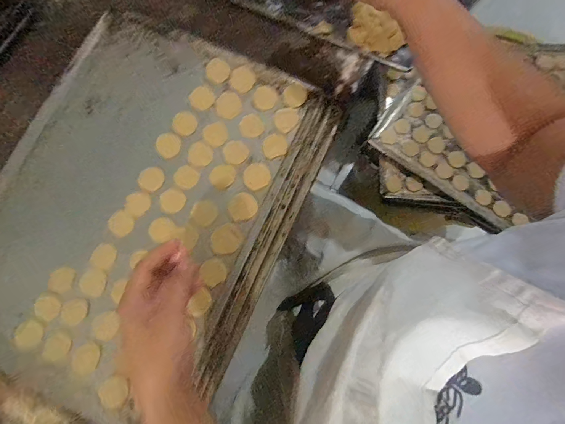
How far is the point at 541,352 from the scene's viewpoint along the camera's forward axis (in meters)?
0.165

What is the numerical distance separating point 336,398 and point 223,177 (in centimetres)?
26.1

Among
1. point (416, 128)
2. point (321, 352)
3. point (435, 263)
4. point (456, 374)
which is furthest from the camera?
point (416, 128)

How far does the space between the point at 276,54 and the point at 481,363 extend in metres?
0.406

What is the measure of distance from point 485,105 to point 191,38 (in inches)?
14.56

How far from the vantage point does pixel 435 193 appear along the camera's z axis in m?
0.565

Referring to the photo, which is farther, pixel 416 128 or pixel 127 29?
pixel 416 128

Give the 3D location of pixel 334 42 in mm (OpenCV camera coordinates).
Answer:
(73, -241, 425)

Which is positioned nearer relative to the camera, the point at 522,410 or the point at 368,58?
the point at 522,410

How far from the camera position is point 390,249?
477mm

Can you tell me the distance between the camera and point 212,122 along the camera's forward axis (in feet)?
1.269

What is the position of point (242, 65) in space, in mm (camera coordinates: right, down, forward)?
(-54, -195, 394)

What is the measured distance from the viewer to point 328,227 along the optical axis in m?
0.514

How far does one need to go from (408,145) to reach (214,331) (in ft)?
1.567

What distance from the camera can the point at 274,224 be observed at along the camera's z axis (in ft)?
1.182

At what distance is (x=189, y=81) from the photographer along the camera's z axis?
1.304 ft

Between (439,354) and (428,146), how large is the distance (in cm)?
47.0

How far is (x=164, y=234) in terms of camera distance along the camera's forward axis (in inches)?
14.12

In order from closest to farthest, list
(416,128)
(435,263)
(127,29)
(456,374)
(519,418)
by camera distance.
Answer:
(519,418) < (456,374) < (435,263) < (127,29) < (416,128)

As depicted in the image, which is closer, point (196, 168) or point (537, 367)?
point (537, 367)

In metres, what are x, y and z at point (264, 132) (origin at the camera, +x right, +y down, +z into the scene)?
(-0.023, -0.102, 0.380)

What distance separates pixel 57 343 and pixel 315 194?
16.45 inches

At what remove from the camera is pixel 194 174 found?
37.6cm
